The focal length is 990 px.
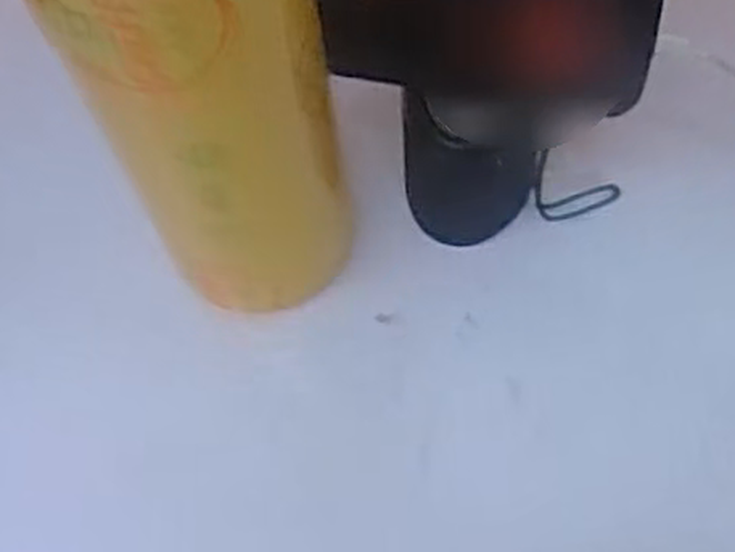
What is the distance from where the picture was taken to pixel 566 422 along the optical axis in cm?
53.8

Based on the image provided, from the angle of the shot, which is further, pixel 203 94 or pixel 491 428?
pixel 491 428

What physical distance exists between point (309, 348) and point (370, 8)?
0.194 metres

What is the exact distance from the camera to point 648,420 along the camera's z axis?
0.537 metres

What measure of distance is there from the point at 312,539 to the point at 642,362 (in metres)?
0.207

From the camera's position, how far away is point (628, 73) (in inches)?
18.31

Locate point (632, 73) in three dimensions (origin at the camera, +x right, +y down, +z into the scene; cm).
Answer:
(12.8, -9.8, 46.6)

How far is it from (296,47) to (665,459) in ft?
0.971

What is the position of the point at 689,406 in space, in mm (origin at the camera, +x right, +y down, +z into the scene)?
(180, 73, 537)

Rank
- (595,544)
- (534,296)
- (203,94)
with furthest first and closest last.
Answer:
(534,296), (595,544), (203,94)

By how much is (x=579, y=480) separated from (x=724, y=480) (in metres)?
0.079

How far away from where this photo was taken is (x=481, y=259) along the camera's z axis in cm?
57.4

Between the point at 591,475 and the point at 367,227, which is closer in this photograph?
the point at 591,475

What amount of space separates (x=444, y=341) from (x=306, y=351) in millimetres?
78

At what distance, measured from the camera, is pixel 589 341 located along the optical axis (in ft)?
1.826

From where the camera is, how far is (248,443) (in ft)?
1.787

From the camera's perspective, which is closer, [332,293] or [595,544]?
[595,544]

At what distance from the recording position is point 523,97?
19.09 inches

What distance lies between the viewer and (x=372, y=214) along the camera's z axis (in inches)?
23.17

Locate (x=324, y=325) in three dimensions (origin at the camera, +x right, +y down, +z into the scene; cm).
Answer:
(-2.4, 2.8, 56.9)

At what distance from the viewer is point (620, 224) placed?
22.79 inches

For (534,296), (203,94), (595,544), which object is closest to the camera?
(203,94)

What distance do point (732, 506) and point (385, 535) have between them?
0.188 m
